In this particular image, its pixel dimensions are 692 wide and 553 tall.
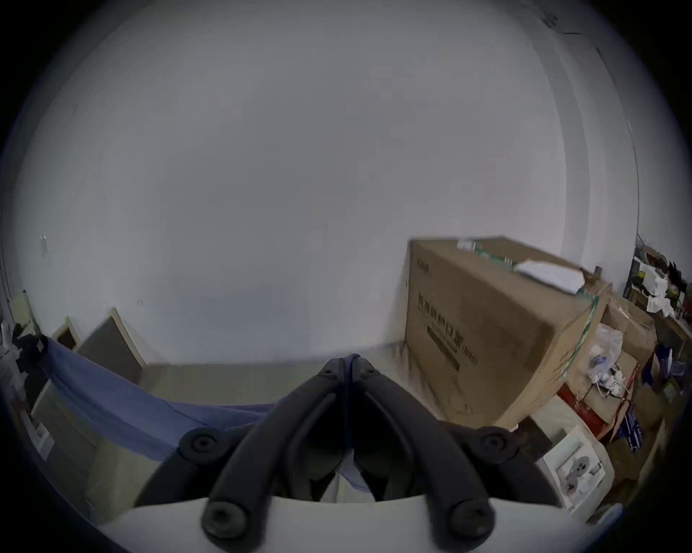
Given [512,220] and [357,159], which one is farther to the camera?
[512,220]

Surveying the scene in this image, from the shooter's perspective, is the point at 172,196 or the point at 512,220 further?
the point at 512,220

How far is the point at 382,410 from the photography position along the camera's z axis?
0.210ft

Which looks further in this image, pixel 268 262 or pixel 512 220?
pixel 512 220

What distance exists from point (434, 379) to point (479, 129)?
1.006 m

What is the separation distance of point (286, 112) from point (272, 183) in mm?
252

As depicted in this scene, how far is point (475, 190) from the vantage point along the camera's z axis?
69.8 centimetres

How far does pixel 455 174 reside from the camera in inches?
26.04

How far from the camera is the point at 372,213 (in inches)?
26.95

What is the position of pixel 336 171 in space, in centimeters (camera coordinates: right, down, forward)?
(-3.0, -34.5, 61.2)

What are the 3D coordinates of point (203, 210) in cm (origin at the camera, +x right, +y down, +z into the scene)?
(-49.7, -23.1, 58.0)

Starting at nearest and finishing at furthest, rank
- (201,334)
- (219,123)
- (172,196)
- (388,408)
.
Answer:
(388,408) → (219,123) → (172,196) → (201,334)

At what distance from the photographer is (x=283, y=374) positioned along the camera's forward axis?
30.13 inches

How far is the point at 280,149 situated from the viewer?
55.5 cm

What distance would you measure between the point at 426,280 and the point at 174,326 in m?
1.085

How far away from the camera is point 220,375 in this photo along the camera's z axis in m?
0.738

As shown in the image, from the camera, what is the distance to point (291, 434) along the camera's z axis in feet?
0.166

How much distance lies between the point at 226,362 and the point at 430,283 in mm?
949

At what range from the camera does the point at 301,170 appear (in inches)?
23.37

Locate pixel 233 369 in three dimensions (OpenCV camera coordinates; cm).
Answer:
(-51.1, 42.2, 78.0)

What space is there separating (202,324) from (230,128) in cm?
77.7

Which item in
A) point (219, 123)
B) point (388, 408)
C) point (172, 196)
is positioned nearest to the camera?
point (388, 408)

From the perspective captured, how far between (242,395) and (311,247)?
0.637 meters
